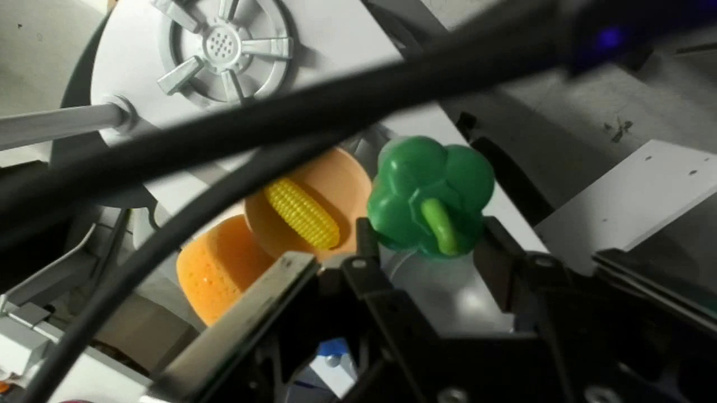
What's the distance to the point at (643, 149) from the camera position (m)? 0.646
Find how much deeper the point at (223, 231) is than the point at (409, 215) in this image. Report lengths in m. 0.220
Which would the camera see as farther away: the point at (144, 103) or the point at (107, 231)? point at (107, 231)
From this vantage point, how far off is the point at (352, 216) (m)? 0.390
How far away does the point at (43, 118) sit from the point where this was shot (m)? 0.344
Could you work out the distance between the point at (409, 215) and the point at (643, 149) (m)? 0.664
